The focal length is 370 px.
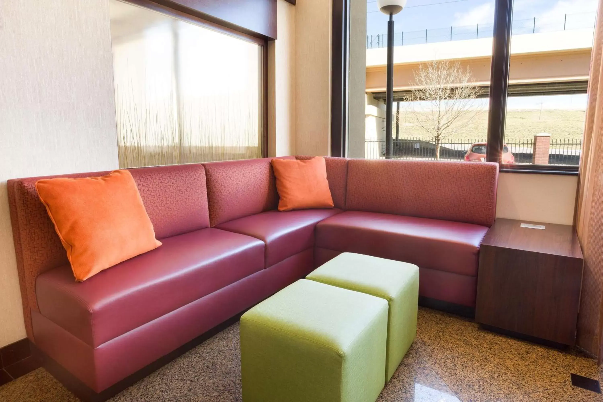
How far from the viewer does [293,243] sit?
8.14ft

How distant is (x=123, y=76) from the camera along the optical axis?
2.25m

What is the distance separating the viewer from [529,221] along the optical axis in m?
2.71

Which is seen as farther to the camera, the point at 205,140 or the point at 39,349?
the point at 205,140

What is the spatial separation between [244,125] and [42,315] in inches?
83.3

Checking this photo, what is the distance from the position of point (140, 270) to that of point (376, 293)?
3.40 feet

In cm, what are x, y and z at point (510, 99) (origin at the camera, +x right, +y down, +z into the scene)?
(159, -77, 282)

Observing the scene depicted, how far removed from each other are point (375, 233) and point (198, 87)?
169 cm

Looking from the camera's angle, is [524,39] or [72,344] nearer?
[72,344]

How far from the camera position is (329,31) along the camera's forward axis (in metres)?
3.54

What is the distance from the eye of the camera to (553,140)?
8.90ft

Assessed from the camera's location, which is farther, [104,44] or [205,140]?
[205,140]

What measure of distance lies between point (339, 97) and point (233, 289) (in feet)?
7.46

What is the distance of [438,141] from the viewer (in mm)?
3312

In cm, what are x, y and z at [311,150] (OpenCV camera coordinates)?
(10, -51, 374)

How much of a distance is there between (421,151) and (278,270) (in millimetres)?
1763

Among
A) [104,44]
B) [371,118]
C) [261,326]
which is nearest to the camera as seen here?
[261,326]

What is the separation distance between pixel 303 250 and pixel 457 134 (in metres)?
1.69

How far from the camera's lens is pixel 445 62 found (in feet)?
10.7

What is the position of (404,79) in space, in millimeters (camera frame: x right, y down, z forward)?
(953, -1119, 3414)

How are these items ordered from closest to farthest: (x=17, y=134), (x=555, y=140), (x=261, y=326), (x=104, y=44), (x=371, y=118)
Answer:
(x=261, y=326), (x=17, y=134), (x=104, y=44), (x=555, y=140), (x=371, y=118)

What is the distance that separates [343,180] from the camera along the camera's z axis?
3232mm

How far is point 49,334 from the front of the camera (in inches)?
64.1
